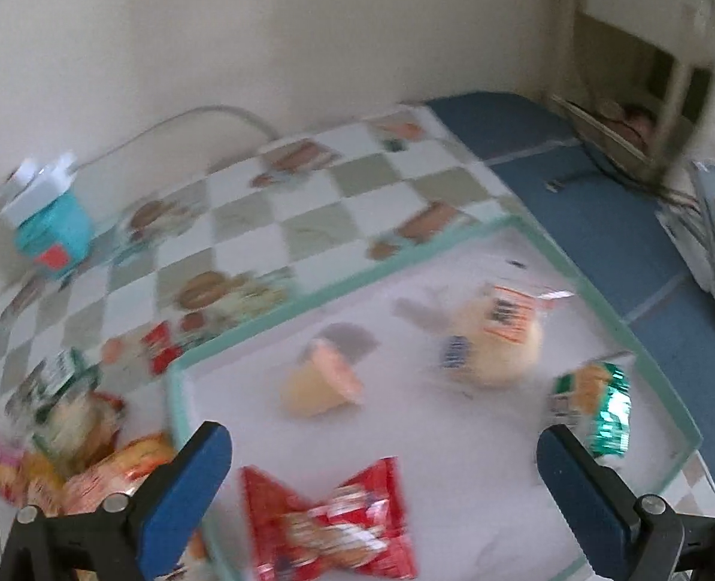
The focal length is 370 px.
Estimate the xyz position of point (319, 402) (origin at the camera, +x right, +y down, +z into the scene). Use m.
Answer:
(-0.022, 0.064, 0.204)

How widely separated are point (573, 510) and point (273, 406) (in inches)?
7.73

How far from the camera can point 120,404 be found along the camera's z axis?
23.0 centimetres

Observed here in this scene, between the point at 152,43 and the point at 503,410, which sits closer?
the point at 503,410

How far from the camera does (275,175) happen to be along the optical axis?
0.386 meters

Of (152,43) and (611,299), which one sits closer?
(611,299)

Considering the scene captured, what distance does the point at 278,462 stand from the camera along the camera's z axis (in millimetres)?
207

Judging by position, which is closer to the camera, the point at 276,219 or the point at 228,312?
the point at 228,312

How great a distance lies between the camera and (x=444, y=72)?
442 millimetres

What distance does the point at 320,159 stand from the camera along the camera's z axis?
1.285 feet

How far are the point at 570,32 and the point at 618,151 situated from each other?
206 mm

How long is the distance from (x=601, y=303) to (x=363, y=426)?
18.5 cm

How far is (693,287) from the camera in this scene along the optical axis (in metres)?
0.242

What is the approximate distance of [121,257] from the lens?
35.0 centimetres

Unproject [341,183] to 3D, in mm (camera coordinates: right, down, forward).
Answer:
(-17, -109, 363)

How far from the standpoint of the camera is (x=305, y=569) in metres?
0.145

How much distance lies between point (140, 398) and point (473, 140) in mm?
429
